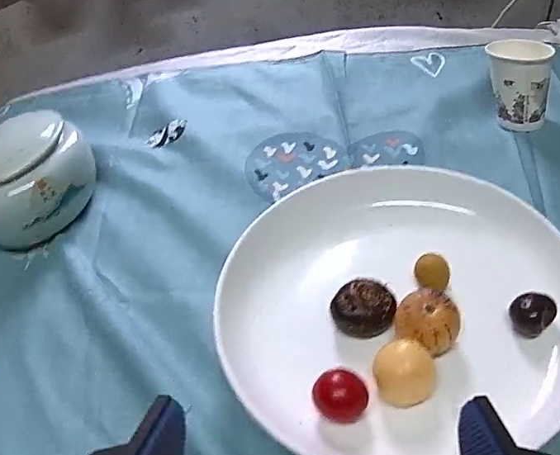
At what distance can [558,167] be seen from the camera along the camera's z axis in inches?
16.86

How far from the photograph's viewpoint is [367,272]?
1.200 feet

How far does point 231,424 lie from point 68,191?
0.26m

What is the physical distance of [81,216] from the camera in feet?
1.49

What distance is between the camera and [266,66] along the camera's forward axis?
1.979ft

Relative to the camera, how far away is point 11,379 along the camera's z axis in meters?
0.33

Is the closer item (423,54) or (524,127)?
(524,127)

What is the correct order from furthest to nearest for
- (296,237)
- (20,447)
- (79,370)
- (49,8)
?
(49,8), (296,237), (79,370), (20,447)

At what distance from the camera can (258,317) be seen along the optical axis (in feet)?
1.11

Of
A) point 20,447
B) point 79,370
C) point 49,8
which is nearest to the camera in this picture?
point 20,447

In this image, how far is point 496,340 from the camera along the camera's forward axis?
0.31 m

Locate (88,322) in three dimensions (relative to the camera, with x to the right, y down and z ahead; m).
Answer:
(-0.146, 0.070, 0.363)

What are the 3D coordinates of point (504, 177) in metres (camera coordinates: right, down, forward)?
(0.201, -0.048, 0.427)

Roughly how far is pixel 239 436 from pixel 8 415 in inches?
6.86

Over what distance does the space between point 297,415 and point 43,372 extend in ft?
0.64

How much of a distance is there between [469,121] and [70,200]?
0.40m

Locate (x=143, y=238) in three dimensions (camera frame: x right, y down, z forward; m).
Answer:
(-0.116, 0.008, 0.422)

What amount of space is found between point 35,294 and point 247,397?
8.84 inches

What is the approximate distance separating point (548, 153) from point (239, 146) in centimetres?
30.4

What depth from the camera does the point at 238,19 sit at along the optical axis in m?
1.07

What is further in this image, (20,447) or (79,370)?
(79,370)

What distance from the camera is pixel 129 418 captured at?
1.006 ft

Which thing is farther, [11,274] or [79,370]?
[11,274]
